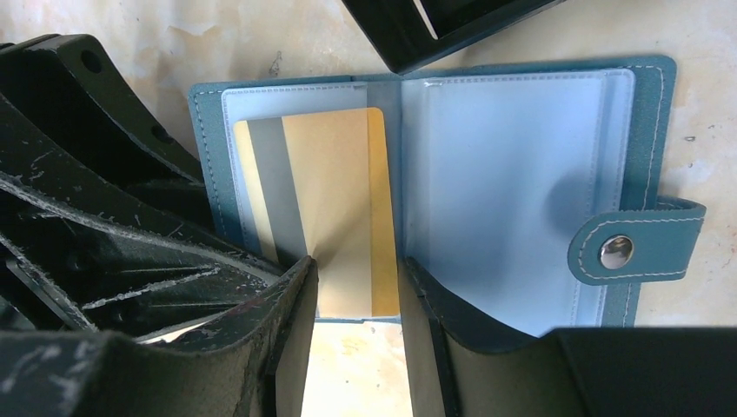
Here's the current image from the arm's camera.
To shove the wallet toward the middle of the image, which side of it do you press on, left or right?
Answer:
Right
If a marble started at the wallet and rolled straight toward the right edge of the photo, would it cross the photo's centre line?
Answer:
No
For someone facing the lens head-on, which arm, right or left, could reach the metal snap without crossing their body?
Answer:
Left
